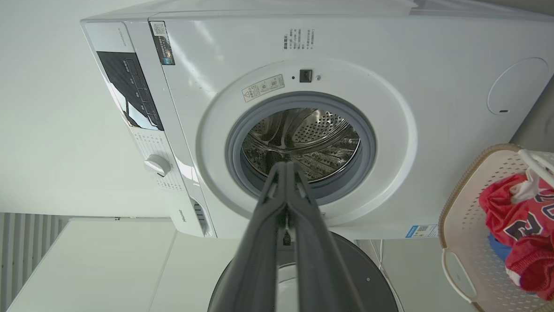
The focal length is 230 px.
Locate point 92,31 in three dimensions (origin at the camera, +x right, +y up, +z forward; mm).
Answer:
(-298, 201, 368)

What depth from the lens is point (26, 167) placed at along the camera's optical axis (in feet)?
4.31

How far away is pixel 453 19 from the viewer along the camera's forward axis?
33.1cm

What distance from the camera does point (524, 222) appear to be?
392 millimetres

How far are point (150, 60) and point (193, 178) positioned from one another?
10.56 inches

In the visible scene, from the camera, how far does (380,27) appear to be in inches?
13.37

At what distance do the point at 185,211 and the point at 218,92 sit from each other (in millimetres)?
372

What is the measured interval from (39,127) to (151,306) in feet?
3.50

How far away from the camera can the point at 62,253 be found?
1.43m

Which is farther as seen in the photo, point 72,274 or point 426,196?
point 72,274

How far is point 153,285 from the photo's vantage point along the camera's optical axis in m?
1.27

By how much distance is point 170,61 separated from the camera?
383mm

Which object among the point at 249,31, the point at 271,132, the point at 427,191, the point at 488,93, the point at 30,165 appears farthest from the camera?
the point at 30,165

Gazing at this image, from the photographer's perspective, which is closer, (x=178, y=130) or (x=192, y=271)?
(x=178, y=130)

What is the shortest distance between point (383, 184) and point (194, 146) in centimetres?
45.9

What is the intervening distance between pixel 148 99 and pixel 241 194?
30.7cm

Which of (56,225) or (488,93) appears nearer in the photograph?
(488,93)

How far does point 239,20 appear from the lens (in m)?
0.34

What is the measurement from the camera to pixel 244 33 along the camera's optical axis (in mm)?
349

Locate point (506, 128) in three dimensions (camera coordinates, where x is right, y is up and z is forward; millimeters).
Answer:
(473, 57, 449)

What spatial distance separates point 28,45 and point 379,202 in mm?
1419

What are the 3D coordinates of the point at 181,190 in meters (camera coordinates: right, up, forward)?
(-0.239, -0.085, 0.581)

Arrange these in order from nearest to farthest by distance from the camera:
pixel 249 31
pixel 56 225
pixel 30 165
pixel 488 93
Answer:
pixel 249 31
pixel 488 93
pixel 30 165
pixel 56 225
